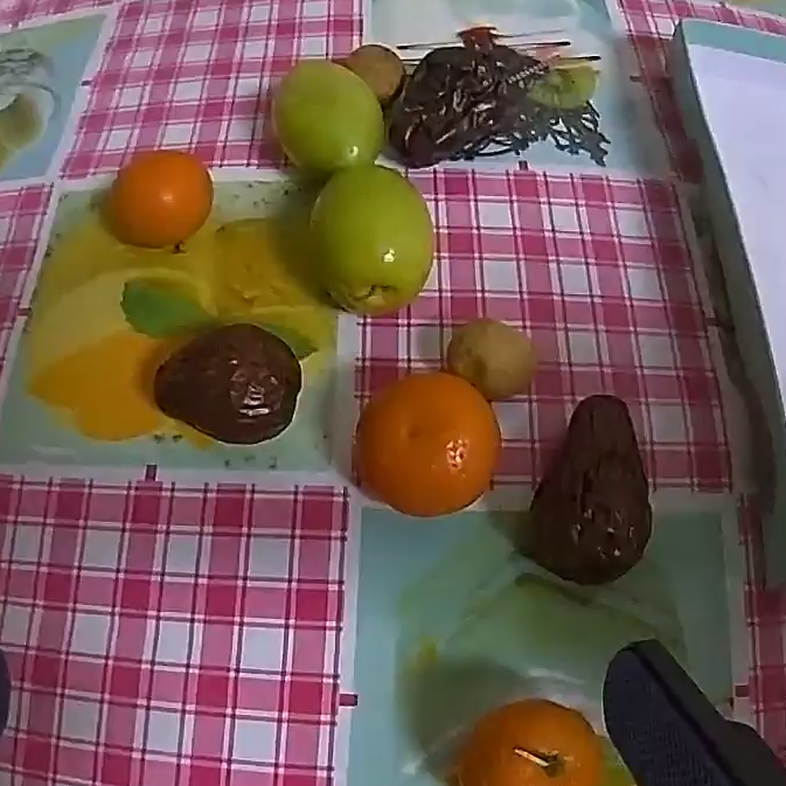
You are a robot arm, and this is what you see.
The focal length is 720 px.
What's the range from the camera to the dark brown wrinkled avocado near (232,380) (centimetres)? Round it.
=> 19 cm.
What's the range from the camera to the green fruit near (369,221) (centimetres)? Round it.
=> 20 cm.
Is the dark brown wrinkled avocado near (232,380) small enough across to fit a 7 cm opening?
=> Yes.
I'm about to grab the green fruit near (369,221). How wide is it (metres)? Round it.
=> 0.03 m.
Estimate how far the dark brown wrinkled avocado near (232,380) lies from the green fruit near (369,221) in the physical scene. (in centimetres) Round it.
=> 6 cm.
